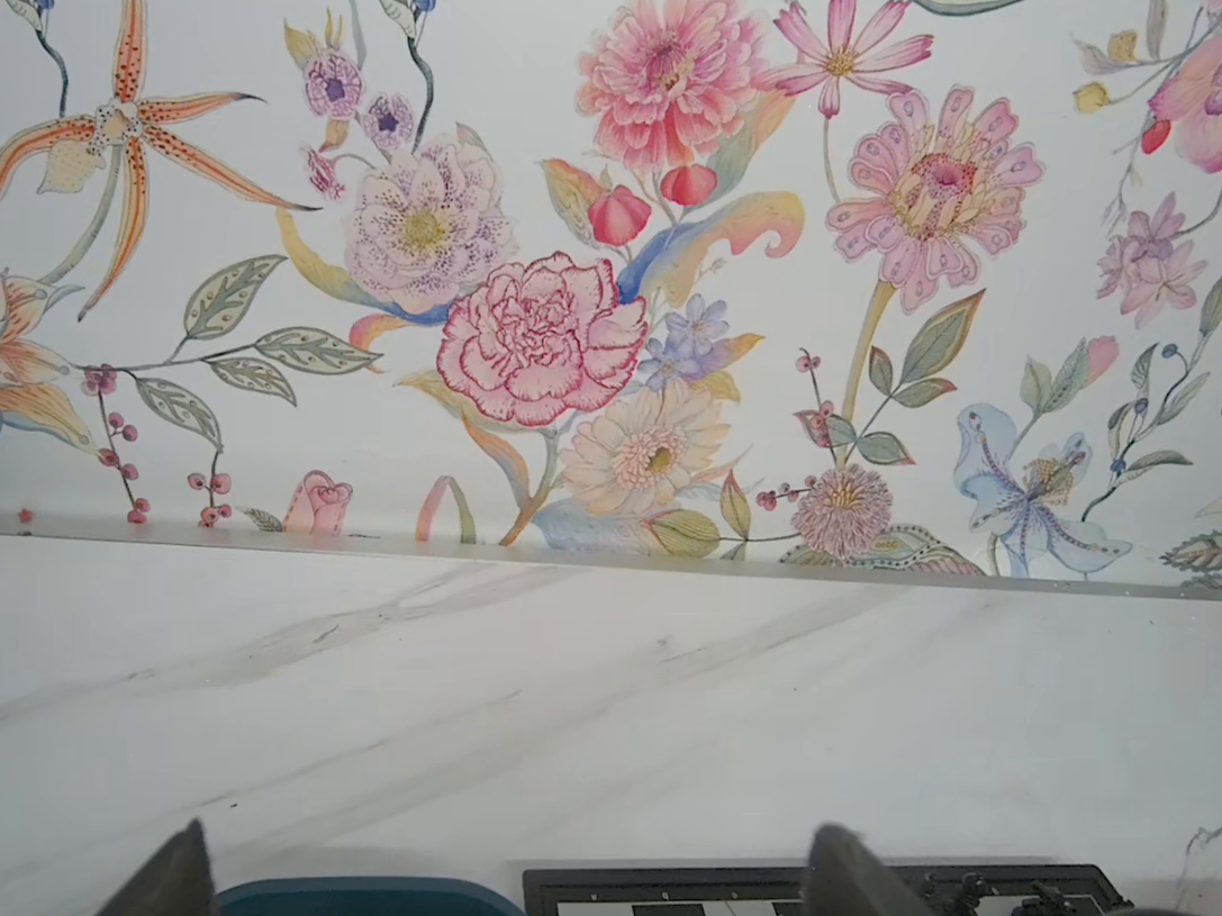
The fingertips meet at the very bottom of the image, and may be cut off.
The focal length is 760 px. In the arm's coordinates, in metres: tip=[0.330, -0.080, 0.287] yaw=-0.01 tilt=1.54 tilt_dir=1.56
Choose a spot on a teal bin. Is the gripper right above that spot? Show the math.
Teal bin: at (379, 891)
Going straight down, the gripper lands: below the image
Offset right in the image ≈ -0.024 m
Offset up in the image ≈ 0.133 m
Image right, in the arm's axes = (cos(yaw), sin(yaw)) = (cos(-0.01), sin(-0.01)) = (1.000, -0.010)
Image up, in the arm's axes = (-sin(yaw), cos(yaw)) = (0.010, 1.000)
Move = offset right · image right + offset up · image up = -0.024 · (1.000, -0.010) + 0.133 · (0.010, 1.000) = (-0.023, 0.133) m
Target = tip + move = (0.330, -0.080) + (-0.023, 0.133) = (0.307, 0.053) m
Length of the move = √((-0.023)² + 0.133²) = 0.135 m
Lined up (within 0.02 m)? 0.135 ≥ 0.02, so no
